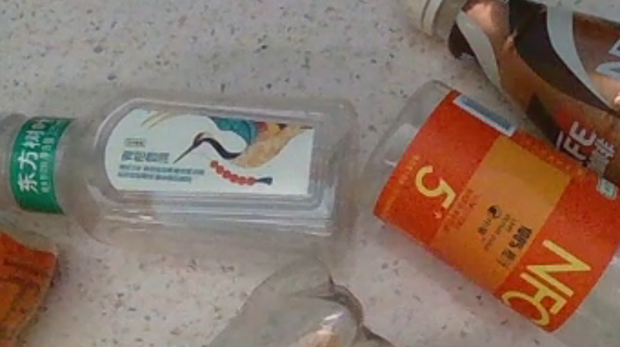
How much is the width of the orange-label bottle at column 502, row 206, in inches? A rough figure will do. Number only.

3

How far does the orange-label bottle at column 502, row 206 lie from the point of view of this shot, in inches? A rough figure will do. Number only.

9

